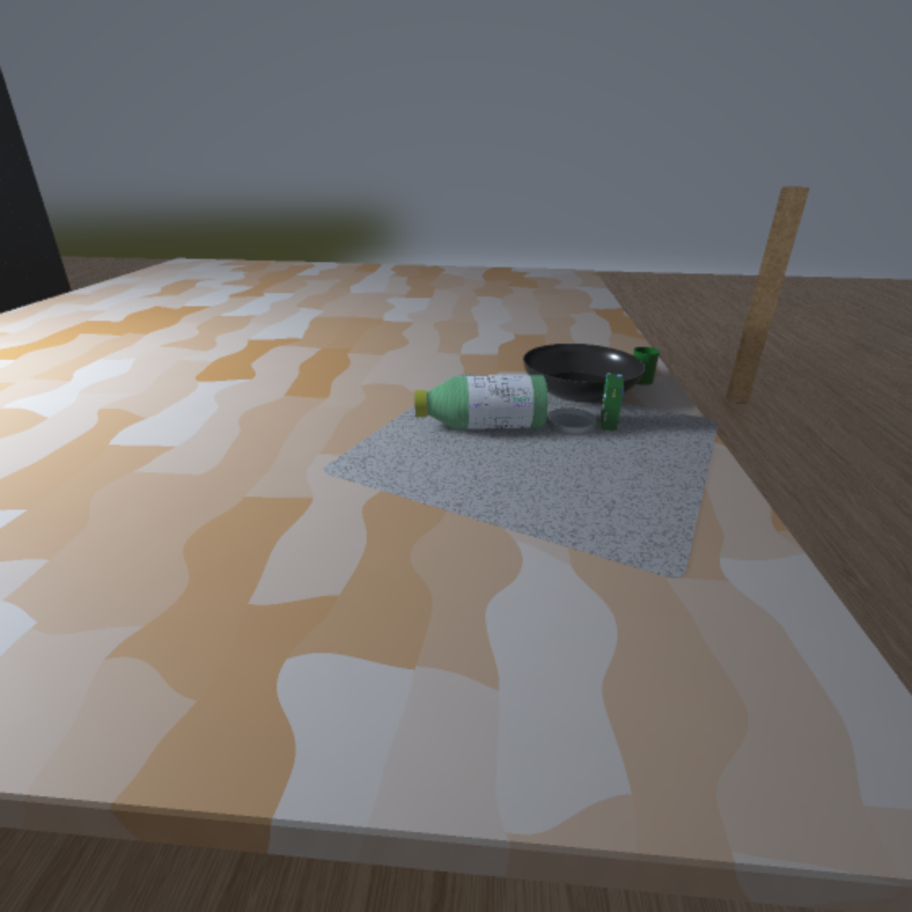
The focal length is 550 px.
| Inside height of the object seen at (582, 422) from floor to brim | 0.3 inches |
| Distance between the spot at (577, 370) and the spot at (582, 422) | 6.4 inches |
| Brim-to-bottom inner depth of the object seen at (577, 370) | 1.3 inches |
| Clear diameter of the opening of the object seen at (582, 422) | 2.0 inches |
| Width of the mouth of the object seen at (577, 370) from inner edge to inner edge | 5.9 inches |
